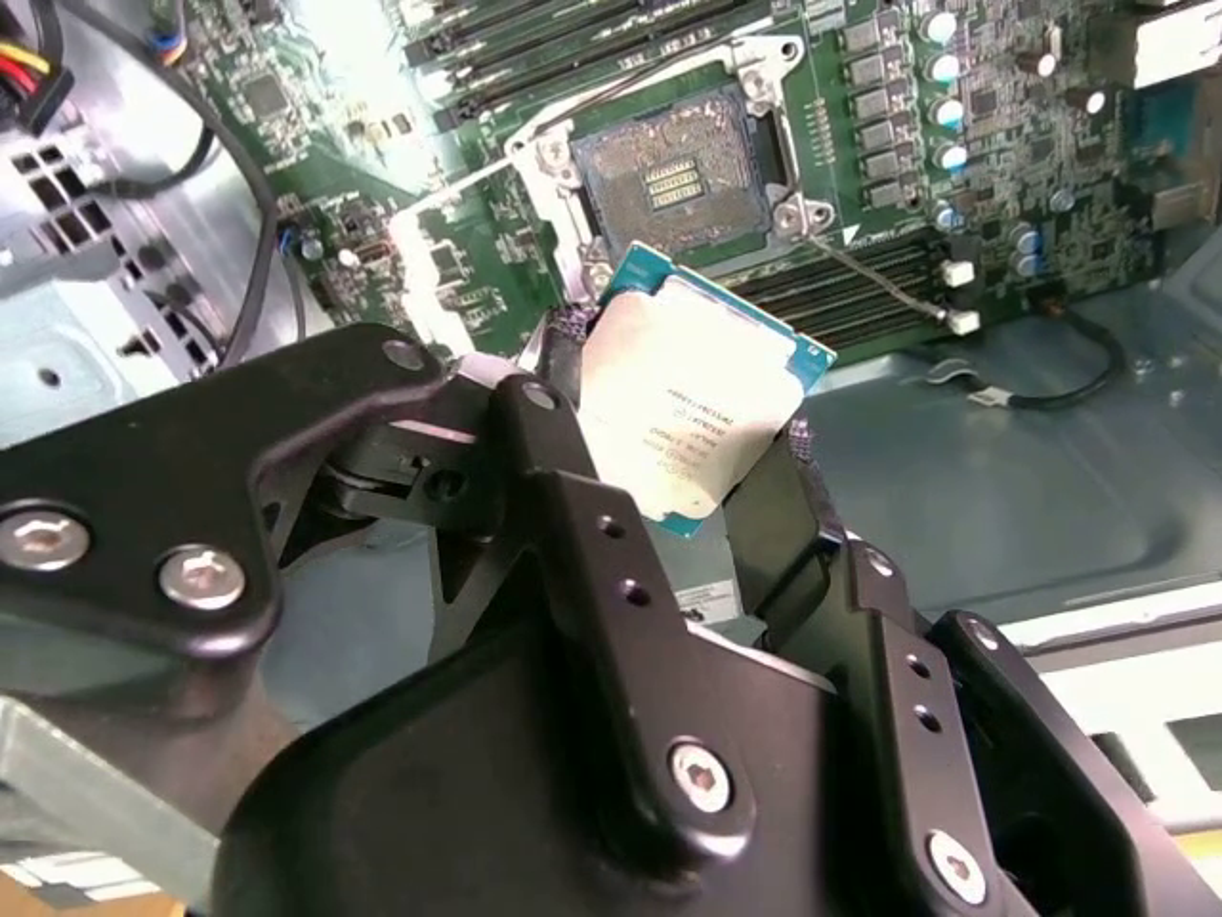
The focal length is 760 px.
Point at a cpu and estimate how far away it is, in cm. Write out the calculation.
Pixel: (692, 402)
Endpoints: (584, 342), (765, 449)
Apparent span = √((765 - 584)² + (449 - 342)²) = 210 px
True span ≈ 4.3 cm
Distance = focal length × true span / apparent span = 760 × 4.3 / 210 = 15.6 cm
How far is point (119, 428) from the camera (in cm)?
7.1
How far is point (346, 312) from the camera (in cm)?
29.8
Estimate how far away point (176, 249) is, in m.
0.298
